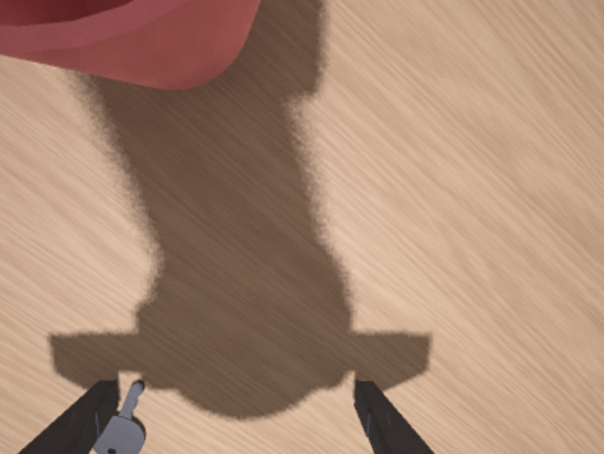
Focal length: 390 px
* **estimated 3D distance, the key at pixel (123, 430) to pixel (289, 34):** 181 mm
* **estimated 3D distance, pixel (377, 271) to pixel (307, 78):** 82 mm
* **estimated 3D distance, pixel (320, 428) to pixel (597, 371):** 133 mm
* **estimated 3D distance, pixel (161, 299) to pixel (137, 439):** 69 mm
* **estimated depth of the key at pixel (123, 430):** 163 mm
* **pixel (137, 439) camera distance:** 164 mm
